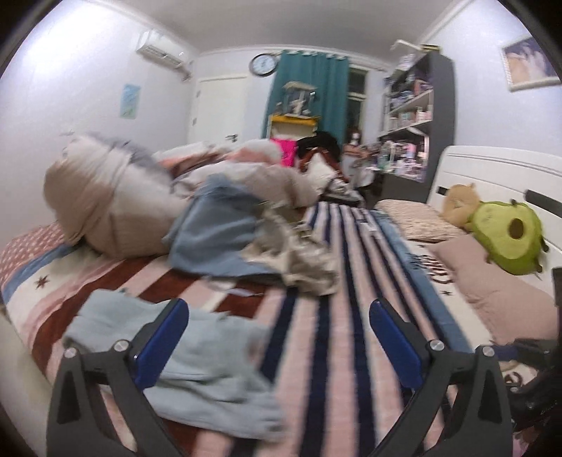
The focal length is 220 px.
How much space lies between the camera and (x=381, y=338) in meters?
0.091

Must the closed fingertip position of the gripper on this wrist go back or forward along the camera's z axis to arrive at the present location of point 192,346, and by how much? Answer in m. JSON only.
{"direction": "forward", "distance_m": 0.093}

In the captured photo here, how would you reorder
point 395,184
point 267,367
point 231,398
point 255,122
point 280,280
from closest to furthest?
point 231,398
point 267,367
point 280,280
point 395,184
point 255,122

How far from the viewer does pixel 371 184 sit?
5.772 ft

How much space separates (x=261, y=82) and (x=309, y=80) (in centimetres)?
73.3

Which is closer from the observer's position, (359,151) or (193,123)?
(359,151)

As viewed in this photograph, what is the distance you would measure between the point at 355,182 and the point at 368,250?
1663mm

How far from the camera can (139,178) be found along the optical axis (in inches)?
16.85

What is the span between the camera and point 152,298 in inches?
13.66

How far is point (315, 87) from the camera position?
2.472m

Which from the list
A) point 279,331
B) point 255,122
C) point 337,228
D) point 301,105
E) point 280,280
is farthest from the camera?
point 255,122

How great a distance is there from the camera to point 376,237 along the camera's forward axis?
88.6 cm

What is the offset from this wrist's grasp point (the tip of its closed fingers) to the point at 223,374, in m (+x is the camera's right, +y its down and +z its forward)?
(-0.062, 0.118, 0.067)

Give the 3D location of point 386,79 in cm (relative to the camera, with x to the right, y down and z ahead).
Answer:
(153.7, -223.0, 217.5)

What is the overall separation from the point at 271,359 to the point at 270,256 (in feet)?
0.811

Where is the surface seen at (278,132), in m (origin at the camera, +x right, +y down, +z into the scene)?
(-0.004, -1.451, 2.769)

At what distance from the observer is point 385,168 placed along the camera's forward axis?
1541 mm

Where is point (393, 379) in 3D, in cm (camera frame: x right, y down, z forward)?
(17.7, 22.0, 24.4)

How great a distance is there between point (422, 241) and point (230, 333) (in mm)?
968

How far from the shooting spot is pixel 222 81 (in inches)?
106.37

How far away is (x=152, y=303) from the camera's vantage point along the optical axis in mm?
335

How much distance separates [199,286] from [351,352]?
0.317 metres

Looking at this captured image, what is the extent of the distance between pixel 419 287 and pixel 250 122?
3.142 m

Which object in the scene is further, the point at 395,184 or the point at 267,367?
the point at 395,184

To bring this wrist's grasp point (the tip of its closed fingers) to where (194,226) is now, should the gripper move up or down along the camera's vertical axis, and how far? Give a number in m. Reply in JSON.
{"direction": "up", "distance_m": 0.057}

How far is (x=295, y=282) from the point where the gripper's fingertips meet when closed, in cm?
31.8

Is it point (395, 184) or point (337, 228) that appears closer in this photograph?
point (337, 228)
